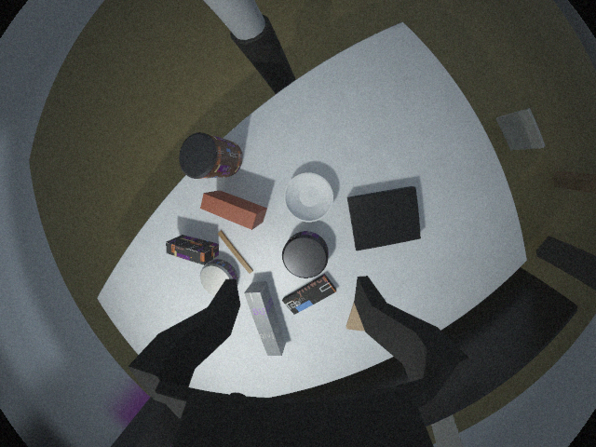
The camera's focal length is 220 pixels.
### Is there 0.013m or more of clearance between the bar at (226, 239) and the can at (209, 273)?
yes

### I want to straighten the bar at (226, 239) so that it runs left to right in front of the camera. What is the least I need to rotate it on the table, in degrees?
52 degrees

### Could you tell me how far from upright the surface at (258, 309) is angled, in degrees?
90 degrees

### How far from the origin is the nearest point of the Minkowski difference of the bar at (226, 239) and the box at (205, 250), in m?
0.015m

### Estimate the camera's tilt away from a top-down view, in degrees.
15 degrees

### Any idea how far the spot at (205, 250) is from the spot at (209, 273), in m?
0.060m

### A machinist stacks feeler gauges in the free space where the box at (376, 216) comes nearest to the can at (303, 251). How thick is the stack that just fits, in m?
0.051m

